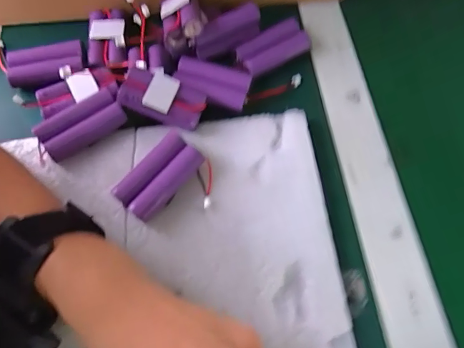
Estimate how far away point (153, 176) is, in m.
0.30
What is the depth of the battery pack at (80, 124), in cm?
32.6
